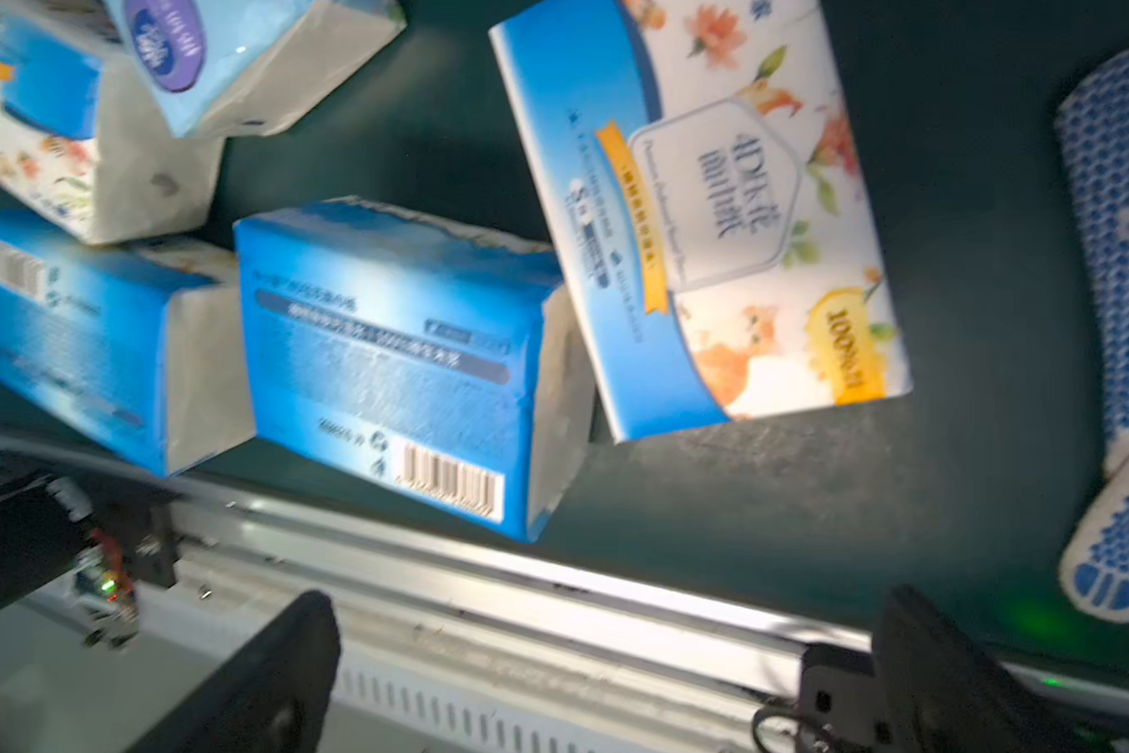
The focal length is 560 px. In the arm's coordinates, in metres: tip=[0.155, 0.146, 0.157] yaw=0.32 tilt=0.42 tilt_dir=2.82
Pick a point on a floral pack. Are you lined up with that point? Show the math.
Floral pack: at (672, 83)
Spot straight below the gripper: (688, 427)
Gap right in the picture ≈ -0.008 m
Gap up in the picture ≈ 0.094 m
Picture right, in the arm's axes = (cos(yaw), sin(yaw)) = (cos(0.32), sin(0.32)) = (0.949, 0.315)
Picture up, in the arm's axes = (-sin(yaw), cos(yaw)) = (-0.315, 0.949)
Move = gap right * picture right + gap up * picture up = -0.008 * (0.949, 0.315) + 0.094 * (-0.315, 0.949) = (-0.037, 0.087) m
Target = tip + move = (0.155, 0.146) + (-0.037, 0.087) = (0.118, 0.233) m
Length of the move = sqrt((-0.037)^2 + 0.087^2) = 0.095 m
Lined up (within 0.02 m)? 0.095 >= 0.02, so no
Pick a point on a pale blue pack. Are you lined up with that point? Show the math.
Pale blue pack: at (417, 351)
Spot straight below the gripper: (688, 427)
Gap right in the picture ≈ -0.096 m
Gap up in the picture ≈ 0.015 m
Picture right, in the arm's axes = (cos(yaw), sin(yaw)) = (cos(0.32), sin(0.32)) = (0.949, 0.315)
Picture up, in the arm's axes = (-sin(yaw), cos(yaw)) = (-0.315, 0.949)
Move = gap right * picture right + gap up * picture up = -0.096 * (0.949, 0.315) + 0.015 * (-0.315, 0.949) = (-0.096, -0.016) m
Target = tip + move = (0.155, 0.146) + (-0.096, -0.016) = (0.059, 0.130) m
Length of the move = sqrt((-0.096)^2 + (-0.016)^2) = 0.097 m
Lined up (within 0.02 m)? 0.097 >= 0.02, so no
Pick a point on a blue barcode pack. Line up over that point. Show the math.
Blue barcode pack: at (111, 324)
Spot straight below the gripper: (688, 427)
Gap right in the picture ≈ -0.266 m
Gap up in the picture ≈ 0.009 m
Picture right, in the arm's axes = (cos(yaw), sin(yaw)) = (cos(0.32), sin(0.32)) = (0.949, 0.315)
Picture up, in the arm's axes = (-sin(yaw), cos(yaw)) = (-0.315, 0.949)
Move = gap right * picture right + gap up * picture up = -0.266 * (0.949, 0.315) + 0.009 * (-0.315, 0.949) = (-0.255, -0.075) m
Target = tip + move = (0.155, 0.146) + (-0.255, -0.075) = (-0.100, 0.071) m
Length of the move = sqrt((-0.255)^2 + (-0.075)^2) = 0.266 m
Already lined up (within 0.02 m)? 0.266 >= 0.02, so no
